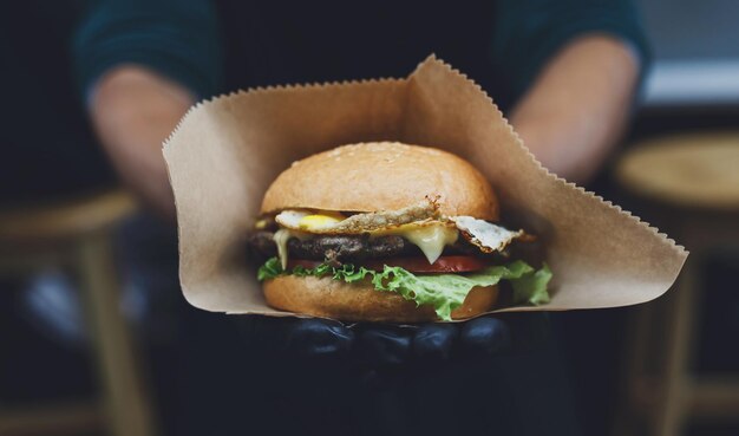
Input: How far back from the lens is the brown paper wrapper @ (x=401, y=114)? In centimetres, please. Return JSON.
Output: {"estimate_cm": 60.9}
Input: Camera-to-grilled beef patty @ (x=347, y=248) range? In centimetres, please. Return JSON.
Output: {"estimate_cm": 54.8}
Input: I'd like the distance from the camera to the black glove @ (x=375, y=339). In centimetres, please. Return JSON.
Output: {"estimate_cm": 51.7}
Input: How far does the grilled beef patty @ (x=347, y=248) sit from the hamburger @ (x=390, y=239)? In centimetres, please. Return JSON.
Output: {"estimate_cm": 2.0}
